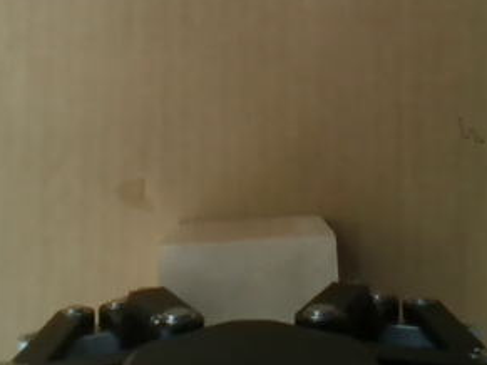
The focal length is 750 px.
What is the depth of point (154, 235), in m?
0.30
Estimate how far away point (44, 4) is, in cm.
31.1
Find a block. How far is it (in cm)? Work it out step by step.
Location: (248, 267)
Endpoints: (159, 277), (336, 267)
Apparent span = sqrt((336 - 159)^2 + (277 - 267)^2) = 177 px
True span ≈ 5.7 cm
Depth = focal length * true span / apparent span = 750 * 5.7 / 177 = 24.2 cm
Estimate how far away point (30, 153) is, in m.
0.31
